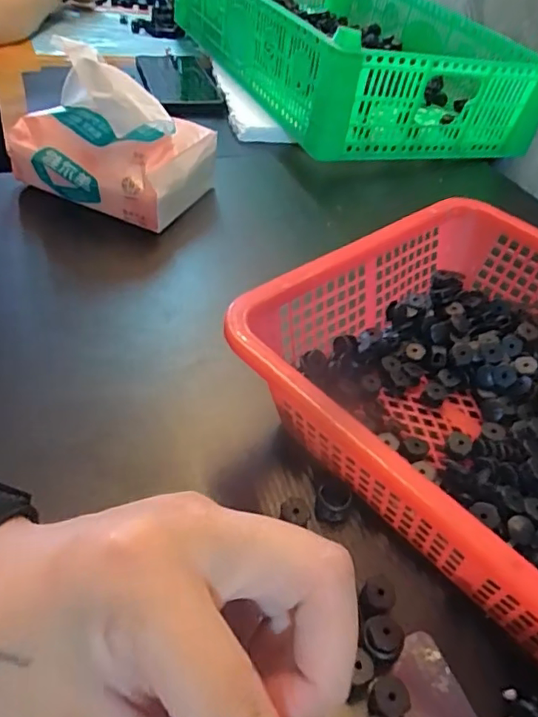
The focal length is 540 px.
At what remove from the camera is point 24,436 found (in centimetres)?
28.7

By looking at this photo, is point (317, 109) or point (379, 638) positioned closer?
point (379, 638)

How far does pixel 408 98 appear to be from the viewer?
503 mm

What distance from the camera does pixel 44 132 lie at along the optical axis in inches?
16.48

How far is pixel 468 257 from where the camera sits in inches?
14.34

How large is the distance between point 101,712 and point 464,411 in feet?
0.800

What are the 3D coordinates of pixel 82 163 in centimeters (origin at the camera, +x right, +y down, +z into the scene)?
(-13.9, -14.6, 40.6)

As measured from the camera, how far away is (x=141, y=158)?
1.312 feet

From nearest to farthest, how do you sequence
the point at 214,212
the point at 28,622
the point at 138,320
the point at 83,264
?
the point at 28,622 → the point at 138,320 → the point at 83,264 → the point at 214,212

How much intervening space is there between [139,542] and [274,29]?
1.816 feet

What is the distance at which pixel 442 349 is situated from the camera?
330 millimetres

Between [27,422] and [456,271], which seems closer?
[27,422]

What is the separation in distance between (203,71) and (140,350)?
53.0cm

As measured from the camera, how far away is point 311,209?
473mm

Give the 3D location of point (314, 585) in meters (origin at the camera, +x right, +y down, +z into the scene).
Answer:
(0.012, 0.057, 0.141)

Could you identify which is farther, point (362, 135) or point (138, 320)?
point (362, 135)

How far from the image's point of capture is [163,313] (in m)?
0.358

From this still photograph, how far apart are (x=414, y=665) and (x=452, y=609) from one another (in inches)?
1.32

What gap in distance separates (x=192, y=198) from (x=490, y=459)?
30.4 cm

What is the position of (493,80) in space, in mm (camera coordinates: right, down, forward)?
(226, -280, 523)

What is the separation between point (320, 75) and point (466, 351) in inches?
11.90

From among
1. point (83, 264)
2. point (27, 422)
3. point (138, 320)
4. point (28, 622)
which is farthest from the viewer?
point (83, 264)

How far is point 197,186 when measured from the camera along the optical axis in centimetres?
44.9
